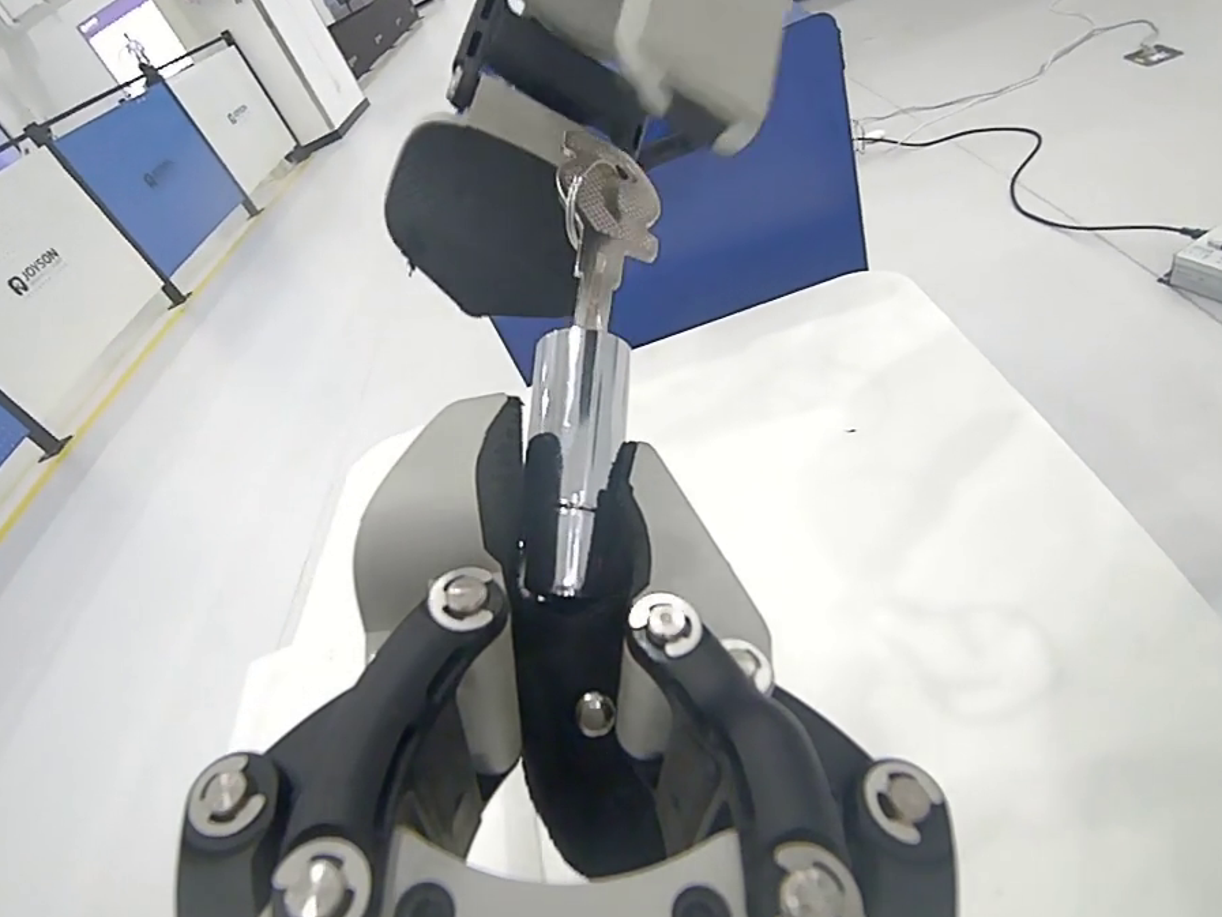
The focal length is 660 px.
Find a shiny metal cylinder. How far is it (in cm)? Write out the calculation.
Position in the image: (581, 384)
Edge pixels: (566, 596), (583, 328)
Size in pixels = sqrt((583 - 566)**2 + (596 - 328)**2) = 269 px
Physical size ~ 4.8 cm
Depth = focal length * physical size / size in pixels = 660 * 4.8 / 269 = 11.8 cm
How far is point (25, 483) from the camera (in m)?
2.939
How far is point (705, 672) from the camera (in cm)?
8.3
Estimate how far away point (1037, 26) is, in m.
2.263
